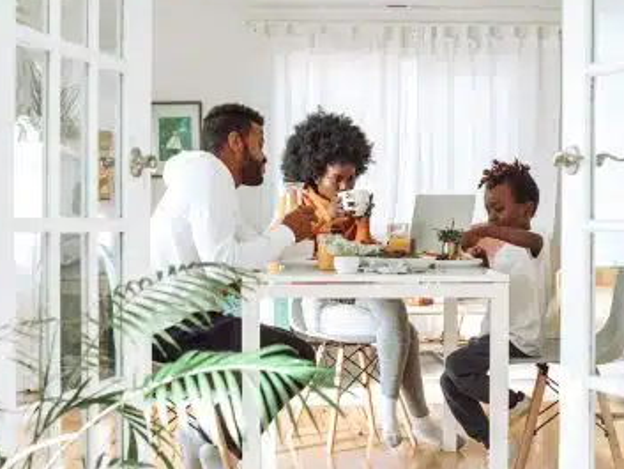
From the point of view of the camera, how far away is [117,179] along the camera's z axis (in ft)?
7.31

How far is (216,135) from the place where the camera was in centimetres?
355

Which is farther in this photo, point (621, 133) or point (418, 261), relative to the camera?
point (418, 261)

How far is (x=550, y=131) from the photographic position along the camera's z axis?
7214mm

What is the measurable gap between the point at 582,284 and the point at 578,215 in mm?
150

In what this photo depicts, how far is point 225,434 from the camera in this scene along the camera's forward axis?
3399 mm

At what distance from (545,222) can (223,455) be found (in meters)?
4.16

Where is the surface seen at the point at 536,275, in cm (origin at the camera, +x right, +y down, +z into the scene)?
(77, 14, 357)

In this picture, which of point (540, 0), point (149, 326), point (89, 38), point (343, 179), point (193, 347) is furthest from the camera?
point (540, 0)

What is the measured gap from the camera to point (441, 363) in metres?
6.46

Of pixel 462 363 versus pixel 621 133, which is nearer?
pixel 621 133

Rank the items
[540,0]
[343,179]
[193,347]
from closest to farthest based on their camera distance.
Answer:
[193,347] < [343,179] < [540,0]

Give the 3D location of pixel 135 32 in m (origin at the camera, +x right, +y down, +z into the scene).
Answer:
(-0.38, -0.44, 2.27)

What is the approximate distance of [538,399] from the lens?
3.54 metres

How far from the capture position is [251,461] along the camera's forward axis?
3.11 metres

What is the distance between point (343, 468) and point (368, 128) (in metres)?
3.58

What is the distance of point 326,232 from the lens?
392 cm

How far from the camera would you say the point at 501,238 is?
381 centimetres

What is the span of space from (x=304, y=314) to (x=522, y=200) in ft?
3.12

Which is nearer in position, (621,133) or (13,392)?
(13,392)

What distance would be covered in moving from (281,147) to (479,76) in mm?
1454

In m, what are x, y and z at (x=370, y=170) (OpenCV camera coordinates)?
(0.40, -0.43, 7.14)

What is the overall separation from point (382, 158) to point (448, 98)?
62 centimetres
